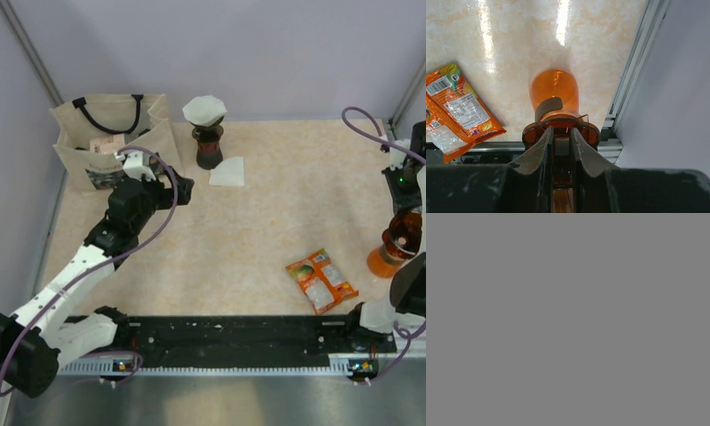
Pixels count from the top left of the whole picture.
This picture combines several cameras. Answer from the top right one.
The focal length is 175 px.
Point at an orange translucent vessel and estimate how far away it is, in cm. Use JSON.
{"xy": [555, 93], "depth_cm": 26.0}
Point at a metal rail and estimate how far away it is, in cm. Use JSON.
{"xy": [630, 80], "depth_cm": 36.4}
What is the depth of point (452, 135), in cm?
31.1
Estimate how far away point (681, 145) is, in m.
0.276
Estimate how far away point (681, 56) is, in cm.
27.4
